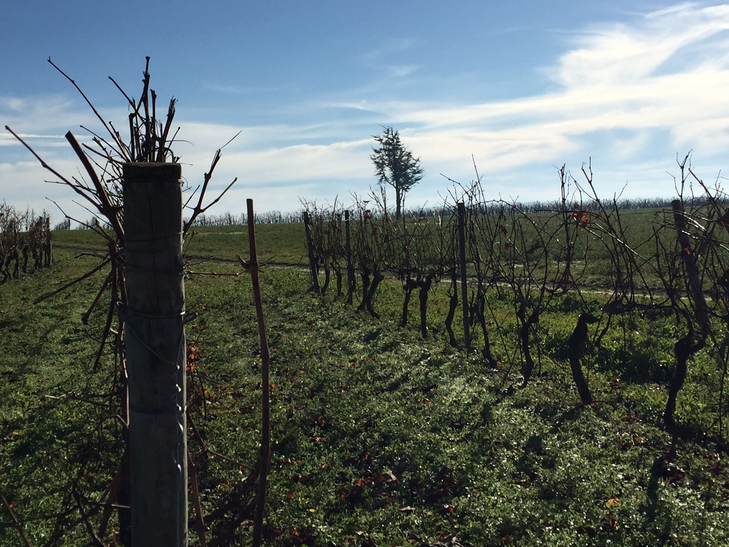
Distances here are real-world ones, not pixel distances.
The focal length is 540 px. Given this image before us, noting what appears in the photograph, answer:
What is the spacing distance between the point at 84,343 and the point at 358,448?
6.17 meters

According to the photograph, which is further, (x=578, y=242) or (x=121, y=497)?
(x=578, y=242)

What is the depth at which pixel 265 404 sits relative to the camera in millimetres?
2117

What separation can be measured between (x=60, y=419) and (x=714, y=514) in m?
6.33

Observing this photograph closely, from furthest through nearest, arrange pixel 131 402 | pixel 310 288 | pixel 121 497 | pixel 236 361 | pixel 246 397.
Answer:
pixel 310 288 → pixel 236 361 → pixel 246 397 → pixel 121 497 → pixel 131 402

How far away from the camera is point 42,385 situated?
719 centimetres

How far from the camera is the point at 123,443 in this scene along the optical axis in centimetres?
554

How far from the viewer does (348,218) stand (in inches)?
548

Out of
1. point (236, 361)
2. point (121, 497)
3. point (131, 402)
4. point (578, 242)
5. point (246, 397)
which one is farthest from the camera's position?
point (578, 242)

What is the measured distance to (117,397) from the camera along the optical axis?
3.72 meters

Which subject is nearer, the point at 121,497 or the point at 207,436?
the point at 121,497

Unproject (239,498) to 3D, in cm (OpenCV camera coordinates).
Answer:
(-64, 115, 277)

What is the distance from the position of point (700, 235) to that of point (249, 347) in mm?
6450

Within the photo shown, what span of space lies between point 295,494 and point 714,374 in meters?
5.81

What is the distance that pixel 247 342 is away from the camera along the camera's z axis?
9.06 meters

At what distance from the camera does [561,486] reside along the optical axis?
449 centimetres

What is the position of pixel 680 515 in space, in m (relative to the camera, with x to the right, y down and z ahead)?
(2.37, 1.82, 4.04)

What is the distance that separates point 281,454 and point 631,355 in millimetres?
5825

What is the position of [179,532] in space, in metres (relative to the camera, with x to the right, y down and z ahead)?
(-0.63, 0.88, 1.83)

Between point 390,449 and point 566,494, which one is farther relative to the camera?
point 390,449

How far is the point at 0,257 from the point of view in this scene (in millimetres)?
17094

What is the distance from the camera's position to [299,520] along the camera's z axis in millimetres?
4281

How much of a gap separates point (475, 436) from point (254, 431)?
233 cm
